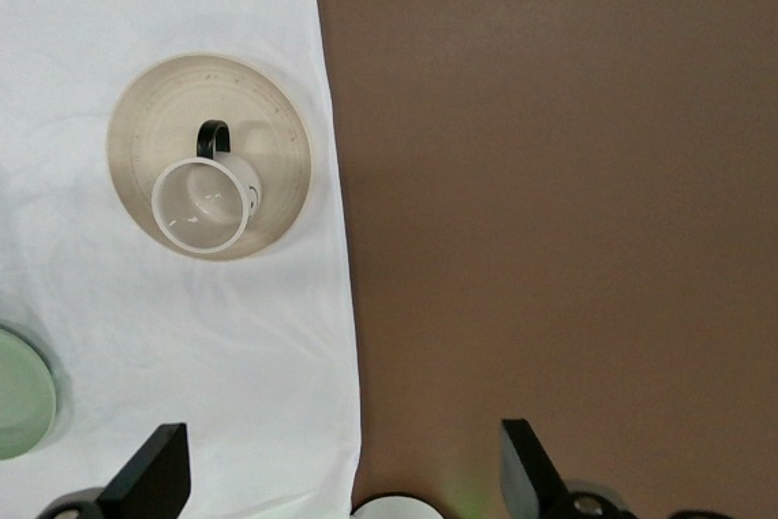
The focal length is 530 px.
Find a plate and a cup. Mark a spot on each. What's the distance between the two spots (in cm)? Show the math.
Plate: pixel (187, 92), depth ≈ 56.4 cm
Cup: pixel (205, 194), depth ≈ 59.4 cm
Gap in the image plane ≈ 10.8 cm
Depth gap = 59.4 - 56.4 = 3.0 cm
Distance = sqrt(gap in the image plane^2 + depth gap^2) = sqrt(10.8^2 + 3.0^2) = 11.2 cm
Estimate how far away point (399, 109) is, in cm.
57.2
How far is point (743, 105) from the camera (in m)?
0.56
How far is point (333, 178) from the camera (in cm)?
59.2
